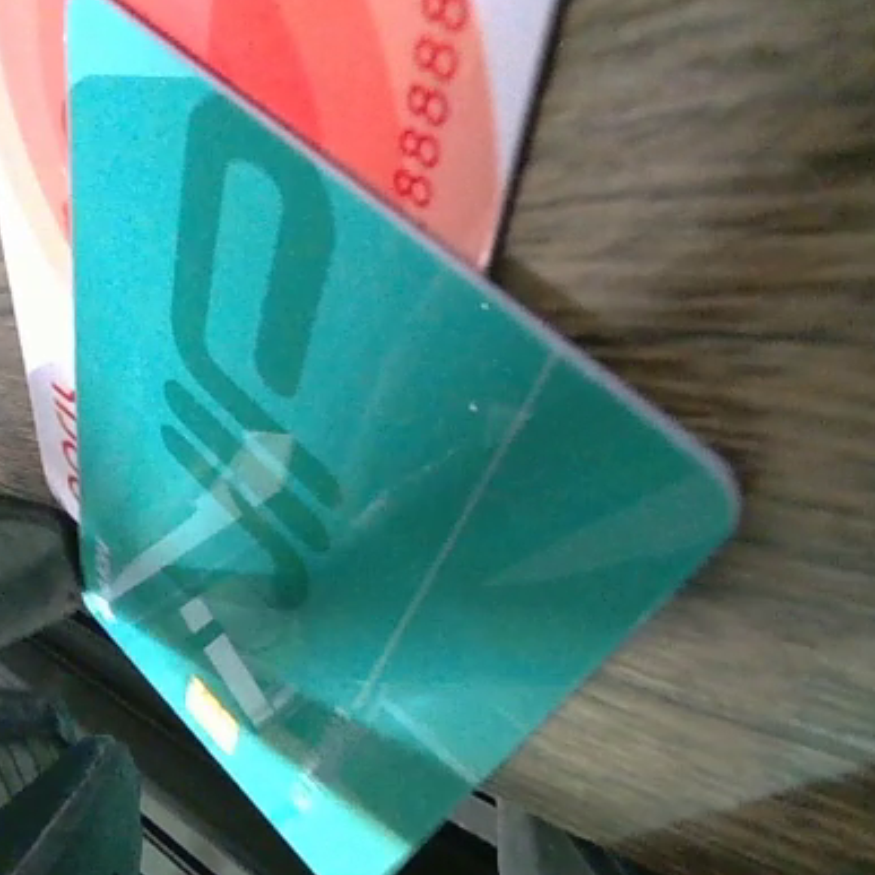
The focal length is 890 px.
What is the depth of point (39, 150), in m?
0.075
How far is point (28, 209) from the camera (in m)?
0.082
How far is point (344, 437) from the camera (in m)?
0.062
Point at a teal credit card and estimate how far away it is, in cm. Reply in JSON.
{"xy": [380, 514], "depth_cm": 6.3}
